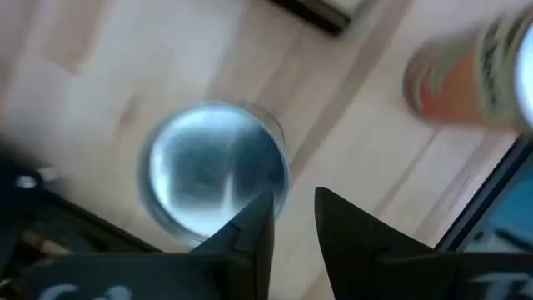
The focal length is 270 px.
the can left/right of gripper:
right
end effector advance needed to reach the can:
4.6 centimeters
